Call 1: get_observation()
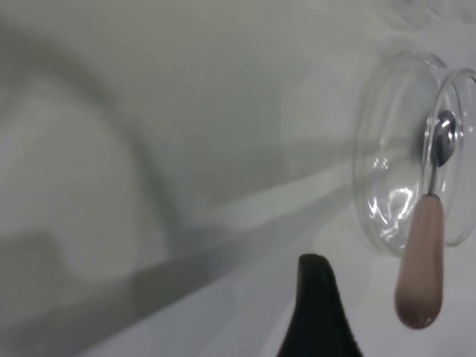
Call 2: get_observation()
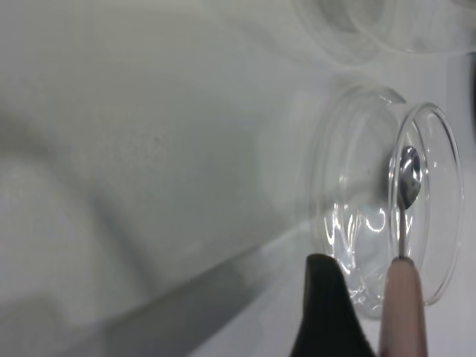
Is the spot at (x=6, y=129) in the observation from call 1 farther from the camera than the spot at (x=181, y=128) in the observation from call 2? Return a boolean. False
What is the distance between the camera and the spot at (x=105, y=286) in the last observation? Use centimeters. 9.4
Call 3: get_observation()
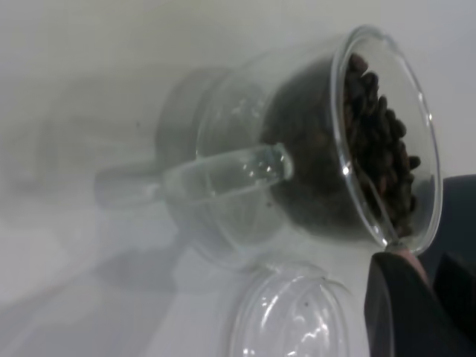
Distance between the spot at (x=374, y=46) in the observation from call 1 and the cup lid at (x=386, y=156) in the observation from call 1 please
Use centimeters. 4.7
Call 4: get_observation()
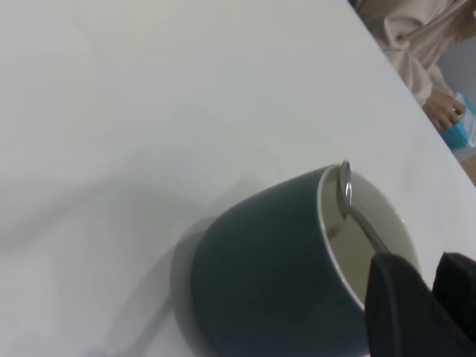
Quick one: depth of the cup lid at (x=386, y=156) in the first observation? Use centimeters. 19.6
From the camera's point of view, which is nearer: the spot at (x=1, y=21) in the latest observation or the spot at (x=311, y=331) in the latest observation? spot at (x=311, y=331) in the latest observation
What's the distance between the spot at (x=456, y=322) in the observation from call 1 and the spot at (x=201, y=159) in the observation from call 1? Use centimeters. 23.0
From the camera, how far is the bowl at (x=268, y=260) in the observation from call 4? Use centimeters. 18.8
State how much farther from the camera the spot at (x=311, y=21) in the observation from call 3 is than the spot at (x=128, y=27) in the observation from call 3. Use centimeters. 10.4
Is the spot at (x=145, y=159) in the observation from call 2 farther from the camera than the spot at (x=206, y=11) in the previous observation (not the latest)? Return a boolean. False
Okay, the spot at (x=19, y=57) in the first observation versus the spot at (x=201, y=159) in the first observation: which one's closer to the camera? spot at (x=19, y=57) in the first observation
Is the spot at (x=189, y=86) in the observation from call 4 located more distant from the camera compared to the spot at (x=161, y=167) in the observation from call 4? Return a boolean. True
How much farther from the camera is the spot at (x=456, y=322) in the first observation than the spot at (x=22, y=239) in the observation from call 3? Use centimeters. 13.7
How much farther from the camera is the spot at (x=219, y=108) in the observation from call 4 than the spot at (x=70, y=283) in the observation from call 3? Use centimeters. 16.9
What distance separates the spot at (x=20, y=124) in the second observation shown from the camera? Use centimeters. 8.1
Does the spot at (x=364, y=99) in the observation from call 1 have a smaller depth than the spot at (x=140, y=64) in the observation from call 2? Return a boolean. False
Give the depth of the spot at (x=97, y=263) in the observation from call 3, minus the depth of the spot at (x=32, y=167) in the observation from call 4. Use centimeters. -4.3
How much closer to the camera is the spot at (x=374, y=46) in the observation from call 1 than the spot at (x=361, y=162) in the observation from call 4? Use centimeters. 27.0
